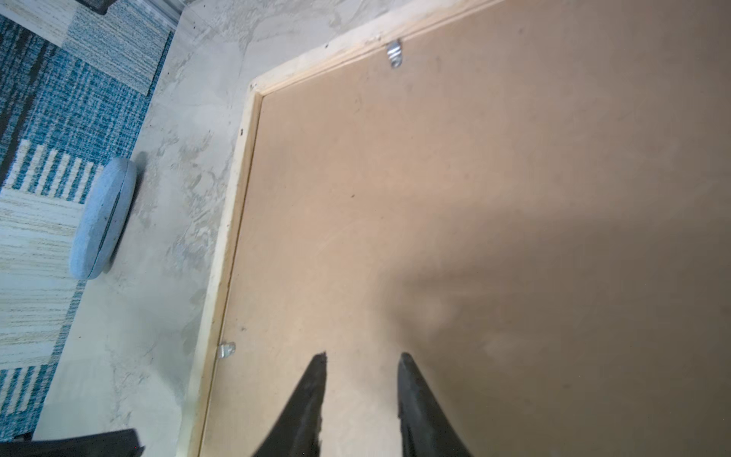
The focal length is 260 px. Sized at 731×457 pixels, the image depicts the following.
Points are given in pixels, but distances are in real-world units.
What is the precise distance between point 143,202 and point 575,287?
17.80 inches

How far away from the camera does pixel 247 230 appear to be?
0.665 feet

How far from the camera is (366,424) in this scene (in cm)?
12.7

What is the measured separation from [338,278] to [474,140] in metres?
0.101

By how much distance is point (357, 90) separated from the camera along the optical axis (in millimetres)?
174

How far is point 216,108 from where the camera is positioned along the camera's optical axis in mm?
295

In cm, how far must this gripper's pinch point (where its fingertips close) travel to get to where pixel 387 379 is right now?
4.1

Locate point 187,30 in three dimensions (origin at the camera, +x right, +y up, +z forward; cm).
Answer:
(-27.7, 29.0, 40.8)

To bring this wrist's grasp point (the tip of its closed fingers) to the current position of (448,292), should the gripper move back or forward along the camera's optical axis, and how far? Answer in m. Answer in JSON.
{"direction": "forward", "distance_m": 0.026}

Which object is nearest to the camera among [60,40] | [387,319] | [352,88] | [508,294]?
[508,294]

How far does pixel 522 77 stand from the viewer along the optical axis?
12.4 cm

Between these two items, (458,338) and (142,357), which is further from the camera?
(142,357)

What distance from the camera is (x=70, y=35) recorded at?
40.0cm

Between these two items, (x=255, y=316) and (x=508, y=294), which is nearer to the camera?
(x=508, y=294)

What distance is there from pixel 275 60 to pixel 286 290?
0.697 ft

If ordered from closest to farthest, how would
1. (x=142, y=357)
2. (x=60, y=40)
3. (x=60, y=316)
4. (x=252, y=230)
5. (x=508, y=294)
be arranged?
(x=508, y=294) < (x=252, y=230) < (x=142, y=357) < (x=60, y=40) < (x=60, y=316)

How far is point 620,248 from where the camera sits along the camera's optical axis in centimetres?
9.3

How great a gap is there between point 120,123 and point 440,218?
601 mm

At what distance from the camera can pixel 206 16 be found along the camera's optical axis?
37.7 cm

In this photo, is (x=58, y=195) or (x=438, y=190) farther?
(x=58, y=195)

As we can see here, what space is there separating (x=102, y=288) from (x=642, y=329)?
0.526 metres

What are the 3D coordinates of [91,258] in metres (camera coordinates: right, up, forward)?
(-0.351, -0.041, 0.335)

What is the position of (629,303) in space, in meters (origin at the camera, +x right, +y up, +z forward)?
(0.092, -0.025, 0.088)

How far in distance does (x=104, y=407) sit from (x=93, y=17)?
545 millimetres

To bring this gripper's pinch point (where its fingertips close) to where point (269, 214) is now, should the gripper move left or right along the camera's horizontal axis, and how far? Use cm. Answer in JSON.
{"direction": "left", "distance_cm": 6.8}

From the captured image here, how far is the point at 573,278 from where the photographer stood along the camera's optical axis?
9.7cm

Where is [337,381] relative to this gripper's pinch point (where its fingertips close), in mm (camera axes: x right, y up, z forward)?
(-12, -28, 44)
